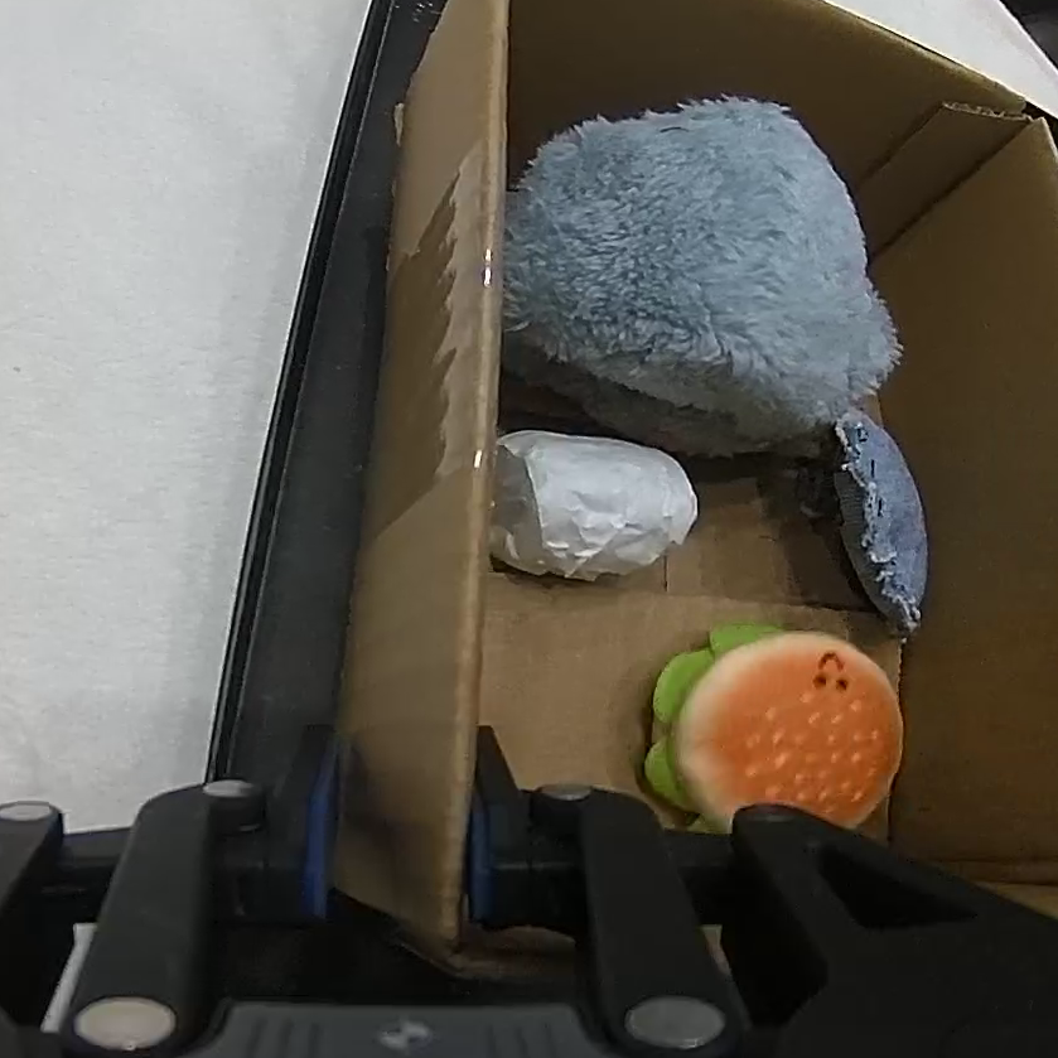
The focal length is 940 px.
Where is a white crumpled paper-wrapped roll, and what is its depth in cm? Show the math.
Position in the image: (590, 505)
Endpoints: (585, 582), (601, 437)
Apparent size = sqrt((601 - 585)**2 + (582 - 437)**2) = 146 px
True size ~ 2.9 cm
Distance from the camera = focal length * true size / apparent size = 940 * 2.9 / 146 = 18.7 cm
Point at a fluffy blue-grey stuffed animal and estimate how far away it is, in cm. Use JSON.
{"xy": [691, 278], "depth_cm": 16.2}
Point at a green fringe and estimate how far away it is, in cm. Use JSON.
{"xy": [680, 685], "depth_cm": 19.5}
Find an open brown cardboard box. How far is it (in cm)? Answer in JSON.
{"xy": [1032, 467], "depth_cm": 17.9}
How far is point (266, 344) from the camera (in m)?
0.23
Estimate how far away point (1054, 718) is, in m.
0.16
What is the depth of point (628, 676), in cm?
20.5
